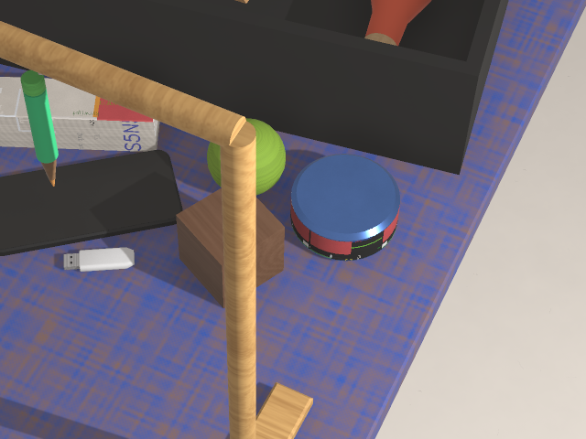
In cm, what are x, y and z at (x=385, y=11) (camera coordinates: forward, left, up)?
(115.9, -7.9, 17.6)

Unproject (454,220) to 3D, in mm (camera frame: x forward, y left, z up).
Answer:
(1091, -129, -1)

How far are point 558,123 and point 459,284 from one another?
32.1cm

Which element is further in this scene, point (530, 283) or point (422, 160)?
point (530, 283)

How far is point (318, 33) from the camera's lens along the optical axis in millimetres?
1044

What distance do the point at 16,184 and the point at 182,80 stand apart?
16.0cm

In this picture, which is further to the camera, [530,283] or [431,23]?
[530,283]

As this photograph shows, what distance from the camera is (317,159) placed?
108.4 centimetres

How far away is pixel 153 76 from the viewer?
3.714 ft

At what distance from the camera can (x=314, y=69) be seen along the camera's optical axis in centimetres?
106.8

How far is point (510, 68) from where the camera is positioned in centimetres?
118.9

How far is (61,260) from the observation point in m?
1.061

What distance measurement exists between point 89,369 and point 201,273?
0.365 ft

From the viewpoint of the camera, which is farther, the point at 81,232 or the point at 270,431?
the point at 81,232

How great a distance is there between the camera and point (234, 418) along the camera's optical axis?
2.801ft

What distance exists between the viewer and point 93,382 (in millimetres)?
998

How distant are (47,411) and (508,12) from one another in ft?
1.803
